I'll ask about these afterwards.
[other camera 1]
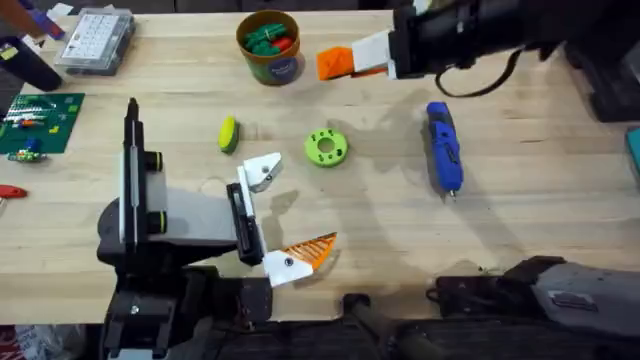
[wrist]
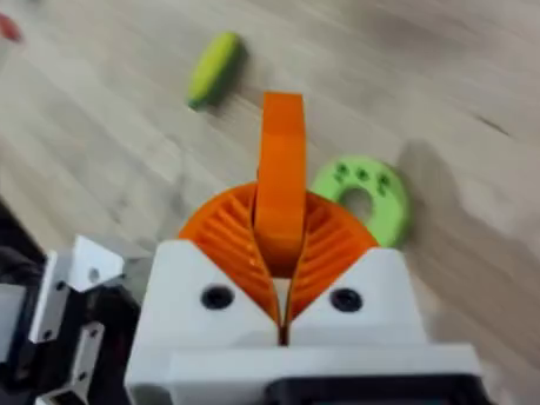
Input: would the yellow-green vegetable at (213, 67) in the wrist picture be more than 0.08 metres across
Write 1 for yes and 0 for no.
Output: 0
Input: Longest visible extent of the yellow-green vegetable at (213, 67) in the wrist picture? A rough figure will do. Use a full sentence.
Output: Taking its longest dimension, the yellow-green vegetable at (213, 67) in the wrist picture measures about 0.09 metres.
